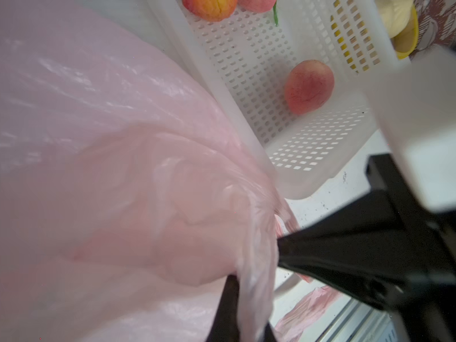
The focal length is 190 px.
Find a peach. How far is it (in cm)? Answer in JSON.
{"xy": [311, 81], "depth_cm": 25.7}
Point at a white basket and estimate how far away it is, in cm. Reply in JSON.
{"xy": [241, 55], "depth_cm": 28.2}
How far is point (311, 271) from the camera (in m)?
0.12
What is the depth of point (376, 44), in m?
0.27
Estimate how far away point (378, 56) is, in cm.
27.0
